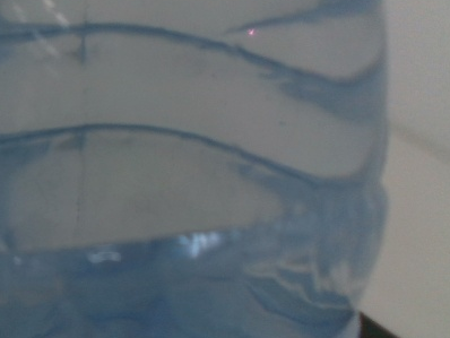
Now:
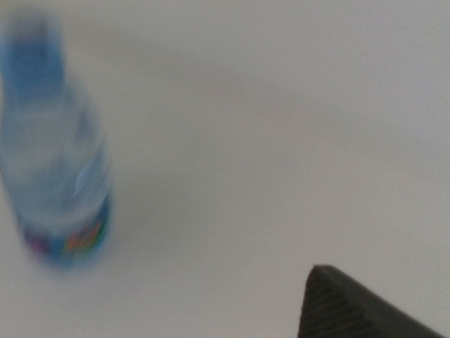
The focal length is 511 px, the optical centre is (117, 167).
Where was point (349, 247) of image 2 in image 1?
out of view
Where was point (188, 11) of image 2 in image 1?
out of view
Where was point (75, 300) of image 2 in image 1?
out of view
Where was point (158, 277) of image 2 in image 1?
out of view
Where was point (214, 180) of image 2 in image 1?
out of view
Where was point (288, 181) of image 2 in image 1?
out of view
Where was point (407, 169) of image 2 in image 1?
out of view
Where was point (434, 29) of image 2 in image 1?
out of view
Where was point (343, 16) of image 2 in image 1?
out of view
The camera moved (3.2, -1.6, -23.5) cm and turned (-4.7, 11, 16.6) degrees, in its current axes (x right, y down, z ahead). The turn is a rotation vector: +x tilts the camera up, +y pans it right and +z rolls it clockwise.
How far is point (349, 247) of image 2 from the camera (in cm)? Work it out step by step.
Same point in image 1: out of view, so can't triangulate
Depth ≈ 40.8 cm
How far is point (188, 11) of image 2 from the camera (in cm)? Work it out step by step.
Same point in image 1: out of view, so can't triangulate
Depth ≈ 43.5 cm
